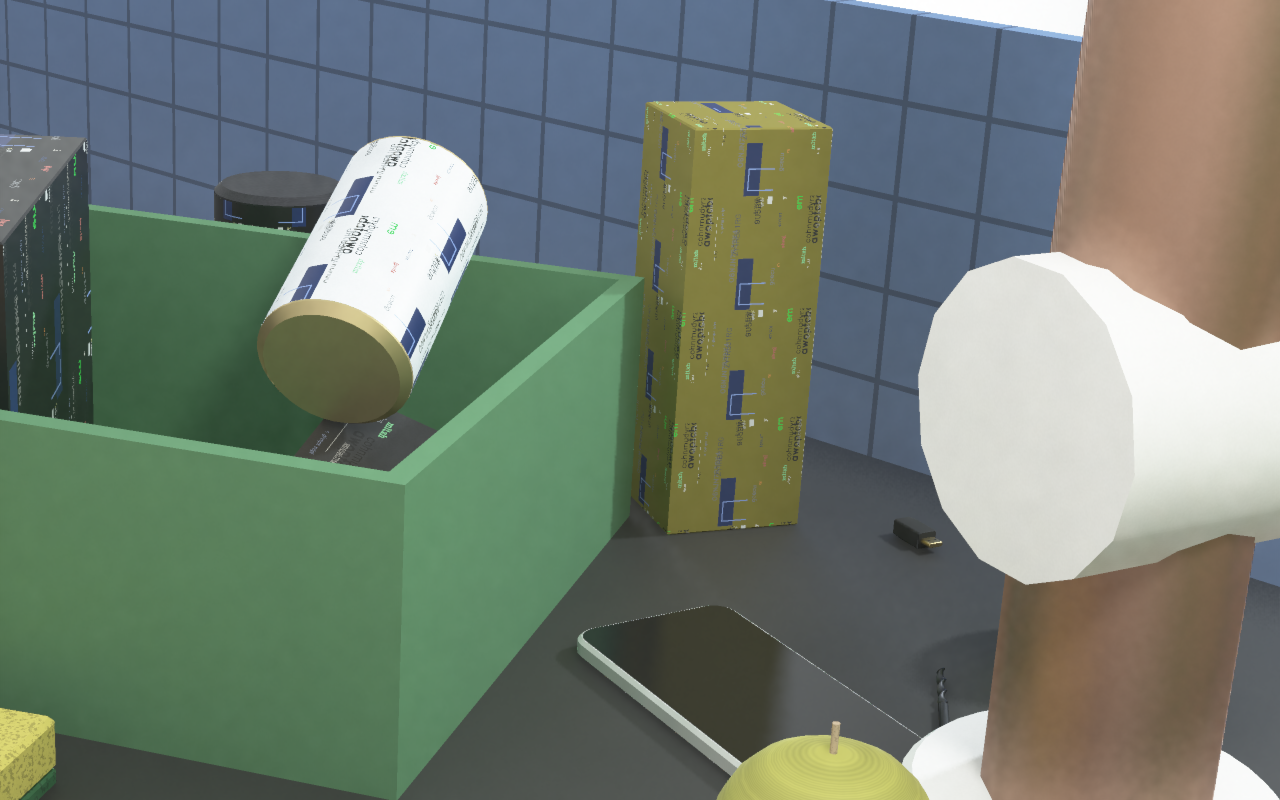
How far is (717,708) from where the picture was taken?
31.79 inches

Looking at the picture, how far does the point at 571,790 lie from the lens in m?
0.756

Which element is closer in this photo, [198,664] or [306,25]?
[198,664]

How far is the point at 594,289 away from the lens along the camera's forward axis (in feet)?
3.207

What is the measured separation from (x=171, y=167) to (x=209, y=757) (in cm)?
102.3

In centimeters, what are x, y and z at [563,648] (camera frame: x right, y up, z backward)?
(-3.2, -10.3, -86.9)

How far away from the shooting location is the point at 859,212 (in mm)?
1272

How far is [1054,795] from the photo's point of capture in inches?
26.52

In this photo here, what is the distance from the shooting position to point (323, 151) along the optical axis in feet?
5.178

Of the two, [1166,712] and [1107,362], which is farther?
[1166,712]

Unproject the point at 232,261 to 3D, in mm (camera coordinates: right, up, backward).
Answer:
(-200, 68, -1025)

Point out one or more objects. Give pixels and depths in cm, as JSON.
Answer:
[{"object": "box", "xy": [727, 310], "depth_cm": 96.8}]

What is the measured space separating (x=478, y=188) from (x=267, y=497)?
0.785ft

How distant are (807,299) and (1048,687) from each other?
0.348 meters

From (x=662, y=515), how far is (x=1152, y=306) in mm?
419

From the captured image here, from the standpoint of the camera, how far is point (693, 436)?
0.983m

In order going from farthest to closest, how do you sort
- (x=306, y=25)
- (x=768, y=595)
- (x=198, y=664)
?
(x=306, y=25), (x=768, y=595), (x=198, y=664)

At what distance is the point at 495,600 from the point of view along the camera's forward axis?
0.822 m
